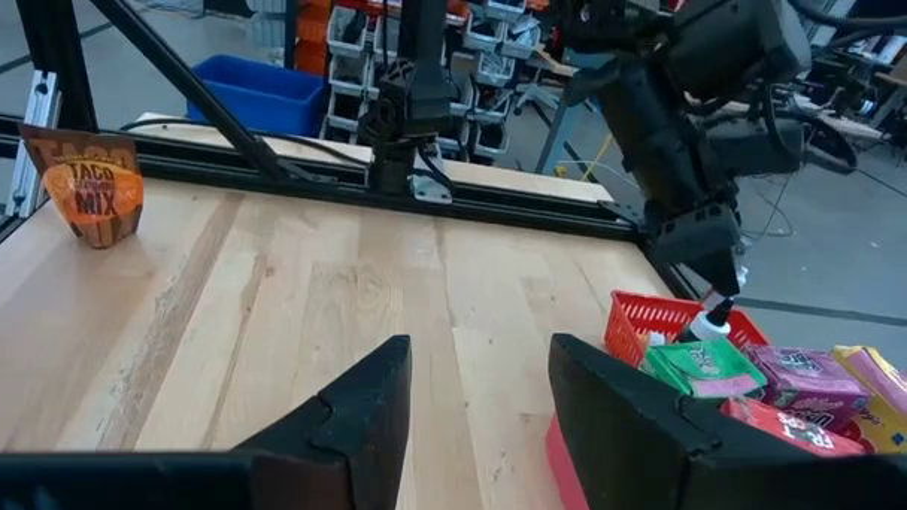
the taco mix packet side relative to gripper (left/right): Left.
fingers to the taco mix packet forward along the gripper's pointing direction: 32 cm.
